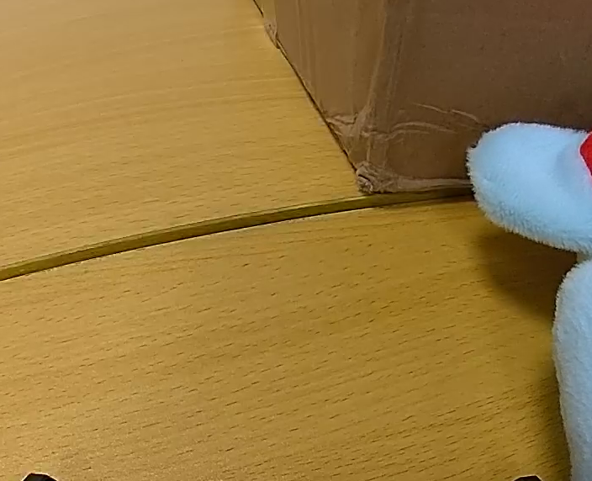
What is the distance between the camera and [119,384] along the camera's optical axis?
0.506ft

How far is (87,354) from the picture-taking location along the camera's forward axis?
162 millimetres

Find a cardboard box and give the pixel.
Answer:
(468, 53)

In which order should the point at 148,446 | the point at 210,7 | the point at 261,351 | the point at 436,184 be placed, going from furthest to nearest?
the point at 210,7, the point at 436,184, the point at 261,351, the point at 148,446

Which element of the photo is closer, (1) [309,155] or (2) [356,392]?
(2) [356,392]

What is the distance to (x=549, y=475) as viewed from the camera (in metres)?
0.134

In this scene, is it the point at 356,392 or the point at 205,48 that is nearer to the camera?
the point at 356,392

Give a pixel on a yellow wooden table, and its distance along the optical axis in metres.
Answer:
[56,187], 0.223 metres

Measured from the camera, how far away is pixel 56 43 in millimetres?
350

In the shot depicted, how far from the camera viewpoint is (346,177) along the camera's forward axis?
0.751ft

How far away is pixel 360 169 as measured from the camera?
20.6cm

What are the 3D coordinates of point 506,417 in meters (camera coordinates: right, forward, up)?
(0.069, 0.150, -0.055)

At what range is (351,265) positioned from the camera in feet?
0.637

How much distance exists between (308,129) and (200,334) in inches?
5.09

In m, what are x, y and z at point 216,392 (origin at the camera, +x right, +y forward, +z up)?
(-0.025, 0.155, -0.047)

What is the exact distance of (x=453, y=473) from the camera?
13.7cm

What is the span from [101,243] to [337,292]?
0.314ft

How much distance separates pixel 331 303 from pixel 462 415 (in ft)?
0.196

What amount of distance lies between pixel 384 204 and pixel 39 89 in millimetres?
231
